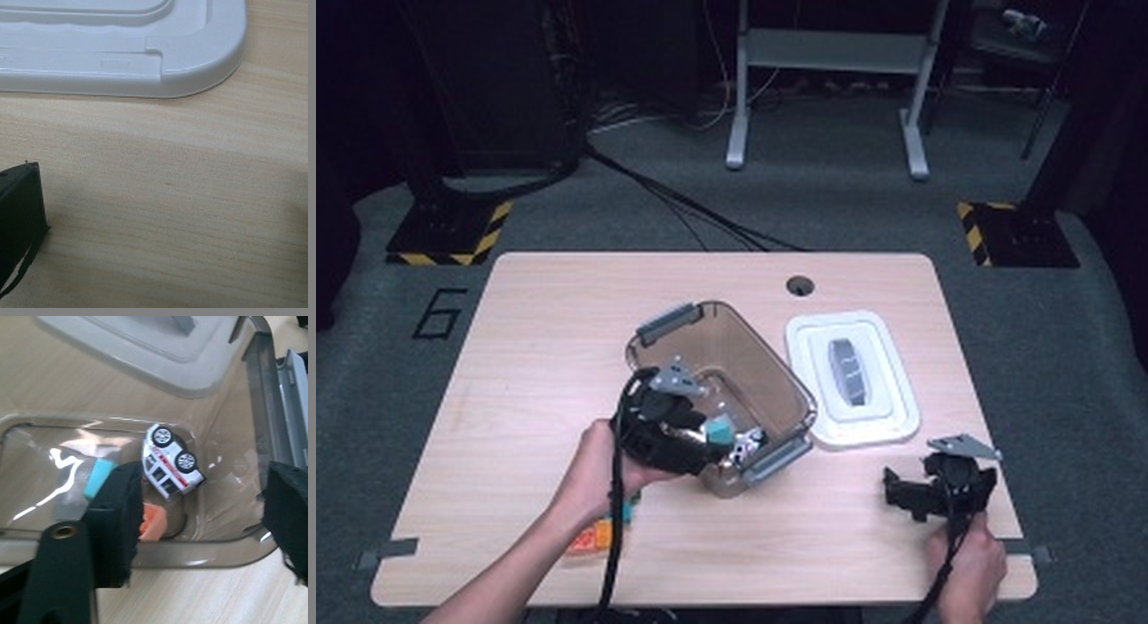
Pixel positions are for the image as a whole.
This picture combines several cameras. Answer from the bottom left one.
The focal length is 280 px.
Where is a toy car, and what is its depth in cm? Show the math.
Pixel: (172, 461)
Opposite edges: (145, 435), (189, 491)
Apparent size = √((189 - 145)² + (491 - 435)²) = 71 px
Real size ≈ 5.7 cm
Depth = focal length × real size / apparent size = 280 × 5.7 / 71 = 22.5 cm
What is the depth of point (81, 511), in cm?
23.7
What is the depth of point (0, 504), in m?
0.234
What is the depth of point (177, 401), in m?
0.295
